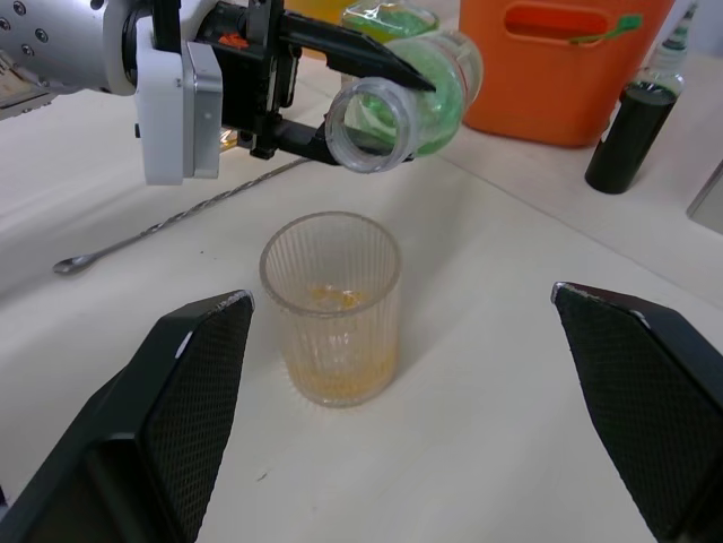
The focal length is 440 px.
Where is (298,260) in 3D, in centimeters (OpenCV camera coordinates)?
(-3.2, -0.2, 23.9)

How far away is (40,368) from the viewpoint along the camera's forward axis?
274 millimetres

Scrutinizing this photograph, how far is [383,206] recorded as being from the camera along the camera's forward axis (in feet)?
1.239

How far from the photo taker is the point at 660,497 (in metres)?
0.068

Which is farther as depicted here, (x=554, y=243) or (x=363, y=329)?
(x=554, y=243)

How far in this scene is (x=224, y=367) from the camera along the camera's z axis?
0.275 feet

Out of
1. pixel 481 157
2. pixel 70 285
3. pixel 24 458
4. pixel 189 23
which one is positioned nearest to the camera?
pixel 189 23

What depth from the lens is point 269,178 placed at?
1.322ft

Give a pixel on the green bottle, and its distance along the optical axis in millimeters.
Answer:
(409, 93), 215 millimeters

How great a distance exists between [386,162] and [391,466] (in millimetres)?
161

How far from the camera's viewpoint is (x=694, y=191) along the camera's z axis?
1.246 ft

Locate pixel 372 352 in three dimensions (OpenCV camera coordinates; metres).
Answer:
(0.008, 0.046, 0.231)

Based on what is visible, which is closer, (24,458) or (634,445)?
(634,445)

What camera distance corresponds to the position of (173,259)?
0.336 meters

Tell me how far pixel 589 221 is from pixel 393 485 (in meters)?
0.265

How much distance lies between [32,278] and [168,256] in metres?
0.097

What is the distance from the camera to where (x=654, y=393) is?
0.068 meters

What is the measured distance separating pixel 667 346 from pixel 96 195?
43.0cm
